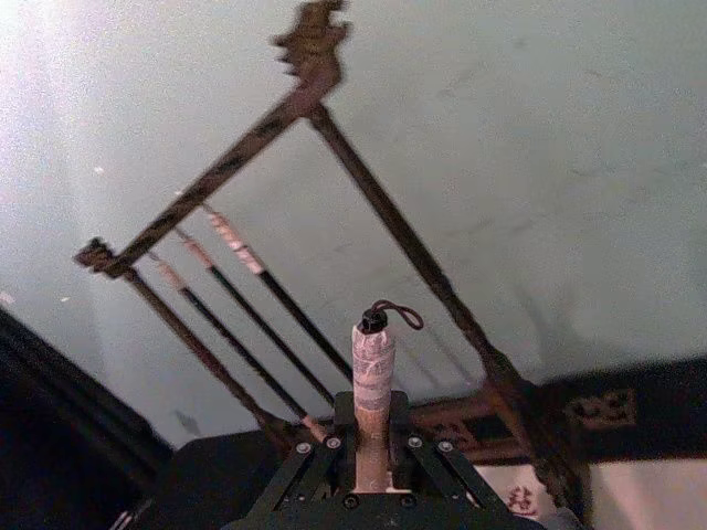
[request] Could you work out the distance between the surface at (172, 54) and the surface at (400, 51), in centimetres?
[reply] 21.0
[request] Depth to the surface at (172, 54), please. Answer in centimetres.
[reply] 37.9
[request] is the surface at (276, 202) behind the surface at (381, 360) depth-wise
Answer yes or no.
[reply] yes
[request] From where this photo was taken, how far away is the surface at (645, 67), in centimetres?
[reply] 25.5
